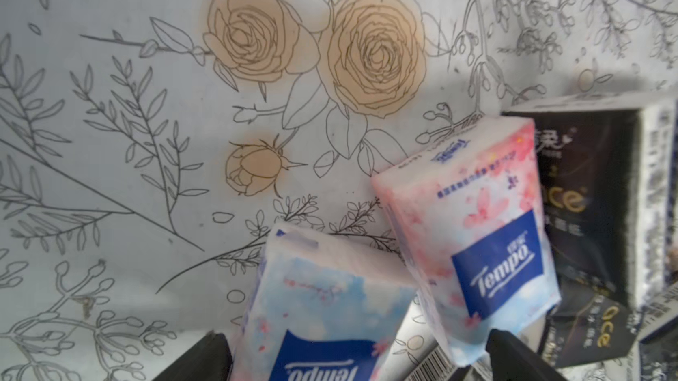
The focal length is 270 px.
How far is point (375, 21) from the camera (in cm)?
9.4
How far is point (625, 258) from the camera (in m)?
0.09
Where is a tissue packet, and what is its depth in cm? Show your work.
Pixel: (335, 289)
Edge pixels: (242, 324), (381, 364)
Span in pixels = √((381 - 242)² + (364 - 324)²) = 145 px
Physical span ≈ 4.7 cm
Distance from the camera = focal length × physical span / span in pixels = 270 × 4.7 / 145 = 8.8 cm
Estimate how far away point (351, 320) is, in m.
0.09
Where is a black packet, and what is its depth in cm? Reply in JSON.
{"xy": [592, 326], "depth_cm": 12.5}
